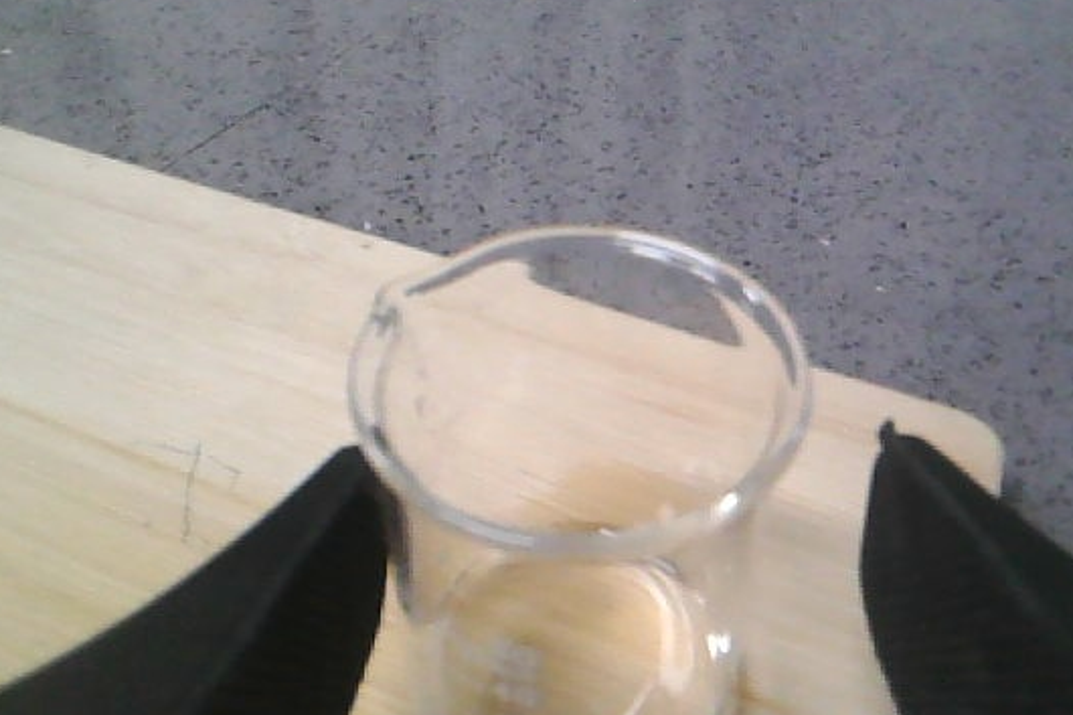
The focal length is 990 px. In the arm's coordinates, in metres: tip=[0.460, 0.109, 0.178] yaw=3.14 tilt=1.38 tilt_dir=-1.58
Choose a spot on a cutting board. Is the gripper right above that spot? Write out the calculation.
Cutting board: pixel (173, 321)
Where the gripper would land: (640, 705)
Offset right in the image ≈ -0.091 m
Offset up in the image ≈ 0.078 m
Image right, in the arm's axes = (cos(yaw), sin(yaw)) = (cos(3.14), sin(3.14)) = (-1.000, 0.002)
Image up, in the arm's axes = (-sin(yaw), cos(yaw)) = (-0.002, -1.000)
Move = offset right × image right + offset up × image up = -0.091 × (-1.000, 0.002) + 0.078 × (-0.002, -1.000) = (0.091, -0.078) m
Goal = tip + move = (0.460, 0.109) + (0.091, -0.078) = (0.551, 0.031) m
Length of the move = √(0.091² + (-0.078)²) = 0.120 m
Lined up (within 0.02 m)? 0.120 ≥ 0.02, so no
